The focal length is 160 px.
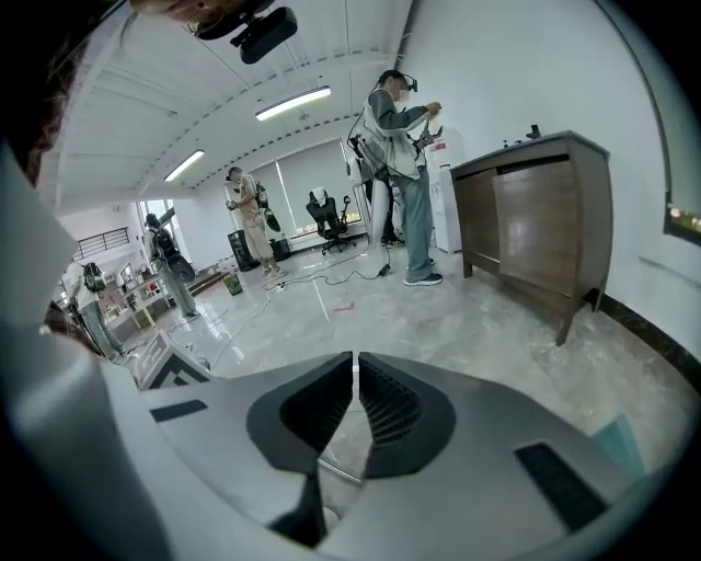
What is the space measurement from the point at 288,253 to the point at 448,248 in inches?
157.12

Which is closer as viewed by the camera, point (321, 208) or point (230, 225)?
point (321, 208)

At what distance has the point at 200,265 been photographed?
175.38 inches

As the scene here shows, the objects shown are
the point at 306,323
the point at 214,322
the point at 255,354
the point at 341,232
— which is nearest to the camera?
the point at 255,354

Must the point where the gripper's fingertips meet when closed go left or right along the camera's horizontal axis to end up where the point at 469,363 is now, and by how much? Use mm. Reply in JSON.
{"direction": "right", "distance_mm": 442}

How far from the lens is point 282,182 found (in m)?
3.902

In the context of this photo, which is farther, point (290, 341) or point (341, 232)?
point (341, 232)

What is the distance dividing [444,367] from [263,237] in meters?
2.735

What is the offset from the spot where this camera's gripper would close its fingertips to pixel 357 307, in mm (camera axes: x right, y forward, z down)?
(27, 1006, 175)

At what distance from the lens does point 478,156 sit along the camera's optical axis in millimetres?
1082

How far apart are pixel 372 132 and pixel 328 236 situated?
91.79 inches

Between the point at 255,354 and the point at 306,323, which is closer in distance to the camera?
the point at 255,354

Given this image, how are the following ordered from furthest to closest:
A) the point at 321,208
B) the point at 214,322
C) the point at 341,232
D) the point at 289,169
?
the point at 289,169 > the point at 341,232 > the point at 321,208 > the point at 214,322

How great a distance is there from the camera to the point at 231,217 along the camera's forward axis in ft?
13.313

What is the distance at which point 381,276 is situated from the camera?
1.531 m

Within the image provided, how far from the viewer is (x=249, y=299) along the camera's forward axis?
1.842 metres

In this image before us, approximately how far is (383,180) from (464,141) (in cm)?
111.0

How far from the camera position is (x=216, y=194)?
376.8 centimetres

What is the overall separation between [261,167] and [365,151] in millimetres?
4364

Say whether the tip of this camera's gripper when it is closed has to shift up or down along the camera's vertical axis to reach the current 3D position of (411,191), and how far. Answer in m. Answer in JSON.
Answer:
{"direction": "up", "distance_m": 0.579}

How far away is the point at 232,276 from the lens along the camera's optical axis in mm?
2180

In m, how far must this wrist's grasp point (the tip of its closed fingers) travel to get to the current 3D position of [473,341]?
0.746

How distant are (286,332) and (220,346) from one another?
1.909 ft

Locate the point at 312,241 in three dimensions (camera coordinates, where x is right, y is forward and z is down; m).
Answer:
(-1.160, 4.439, -0.898)

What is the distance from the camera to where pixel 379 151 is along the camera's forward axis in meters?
0.910

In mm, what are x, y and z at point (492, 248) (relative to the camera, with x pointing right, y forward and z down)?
(768, 760, -144)

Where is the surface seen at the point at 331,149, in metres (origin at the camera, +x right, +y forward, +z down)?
(-0.604, 3.659, -3.219)
